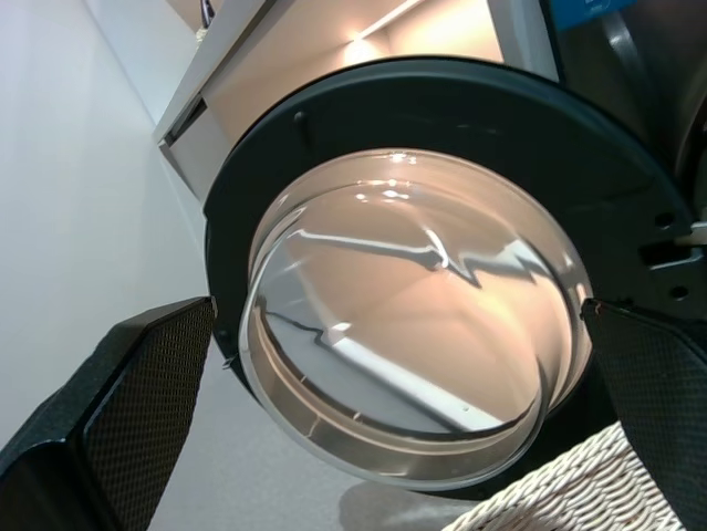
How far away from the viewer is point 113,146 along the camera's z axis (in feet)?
4.564

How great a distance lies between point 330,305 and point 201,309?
0.727ft

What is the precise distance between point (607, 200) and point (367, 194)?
15.1 centimetres

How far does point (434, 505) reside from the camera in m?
0.697

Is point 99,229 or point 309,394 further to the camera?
point 99,229

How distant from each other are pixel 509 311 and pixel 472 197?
78 mm

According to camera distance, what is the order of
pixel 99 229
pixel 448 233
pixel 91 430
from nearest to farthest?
pixel 91 430, pixel 448 233, pixel 99 229

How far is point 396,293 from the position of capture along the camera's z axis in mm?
302

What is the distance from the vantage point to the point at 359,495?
30.53 inches

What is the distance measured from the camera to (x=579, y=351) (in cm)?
29.8

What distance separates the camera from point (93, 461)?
6.2cm

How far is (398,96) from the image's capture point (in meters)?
0.274

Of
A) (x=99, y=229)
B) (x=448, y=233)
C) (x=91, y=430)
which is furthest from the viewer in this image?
(x=99, y=229)

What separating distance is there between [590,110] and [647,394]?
22.4 centimetres

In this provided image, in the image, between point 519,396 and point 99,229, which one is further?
point 99,229

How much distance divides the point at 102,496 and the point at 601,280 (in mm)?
309

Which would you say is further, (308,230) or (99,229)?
(99,229)

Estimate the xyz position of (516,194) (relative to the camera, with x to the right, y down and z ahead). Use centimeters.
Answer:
(10.5, -4.6, 28.2)

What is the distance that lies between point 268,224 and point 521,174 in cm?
18.3

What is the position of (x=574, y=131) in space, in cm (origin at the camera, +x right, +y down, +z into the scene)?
(13.2, -8.0, 25.9)

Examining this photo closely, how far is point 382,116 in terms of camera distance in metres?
0.282

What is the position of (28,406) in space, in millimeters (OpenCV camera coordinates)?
(-1096, 476, 1437)

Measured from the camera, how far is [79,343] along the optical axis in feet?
4.833
